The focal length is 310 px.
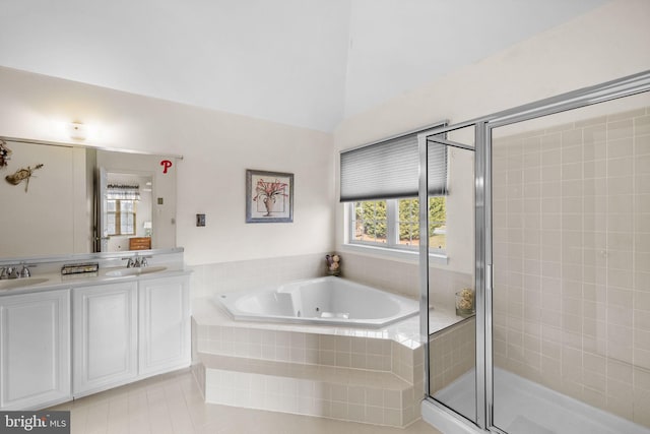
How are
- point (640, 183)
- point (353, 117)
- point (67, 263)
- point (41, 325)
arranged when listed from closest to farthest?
point (640, 183)
point (41, 325)
point (67, 263)
point (353, 117)

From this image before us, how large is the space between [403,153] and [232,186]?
1.71 m

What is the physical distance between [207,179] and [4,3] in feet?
5.41

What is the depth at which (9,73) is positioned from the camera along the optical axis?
2.13m

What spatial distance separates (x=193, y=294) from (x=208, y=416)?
1.18m

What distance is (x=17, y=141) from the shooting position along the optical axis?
2145 millimetres

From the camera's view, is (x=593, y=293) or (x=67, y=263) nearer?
(x=593, y=293)

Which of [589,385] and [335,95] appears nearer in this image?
[589,385]

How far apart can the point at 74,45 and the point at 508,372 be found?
3.57 m

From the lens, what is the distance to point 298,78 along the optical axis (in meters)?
3.00

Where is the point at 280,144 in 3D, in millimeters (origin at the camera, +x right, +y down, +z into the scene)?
(-484, -791, 3346)

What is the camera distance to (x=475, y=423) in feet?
5.64

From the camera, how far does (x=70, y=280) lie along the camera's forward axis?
2.10 meters

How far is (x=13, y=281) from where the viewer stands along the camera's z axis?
2.03 m

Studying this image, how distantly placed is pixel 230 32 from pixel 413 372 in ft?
9.25

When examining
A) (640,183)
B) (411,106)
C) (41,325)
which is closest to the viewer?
(640,183)

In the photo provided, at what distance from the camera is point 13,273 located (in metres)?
2.07

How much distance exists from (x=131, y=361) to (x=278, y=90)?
262 cm

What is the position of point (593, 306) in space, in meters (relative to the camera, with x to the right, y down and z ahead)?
(1.51, 0.50, 1.71)

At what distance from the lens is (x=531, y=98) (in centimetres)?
203

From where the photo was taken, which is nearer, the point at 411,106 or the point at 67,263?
the point at 67,263

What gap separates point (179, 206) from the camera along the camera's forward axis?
2766 millimetres

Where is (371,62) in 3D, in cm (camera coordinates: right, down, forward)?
(43, -144, 285)
